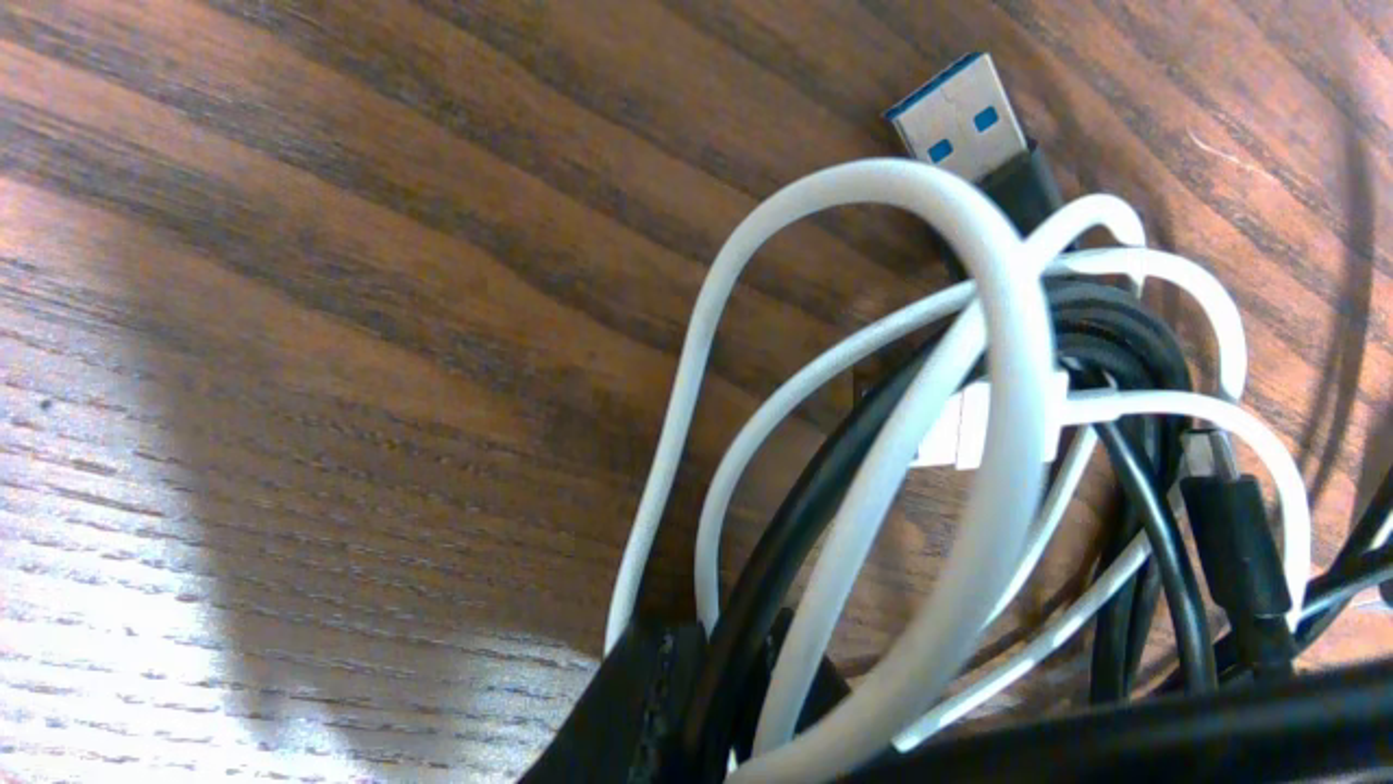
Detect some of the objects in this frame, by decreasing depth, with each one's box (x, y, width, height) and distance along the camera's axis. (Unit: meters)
white cable: [988, 427, 109, 196]; 0.106 m
white cable: [694, 248, 553, 386]; 0.102 m
white cable: [895, 390, 415, 361]; 0.095 m
black USB cable: [886, 52, 274, 651]; 0.083 m

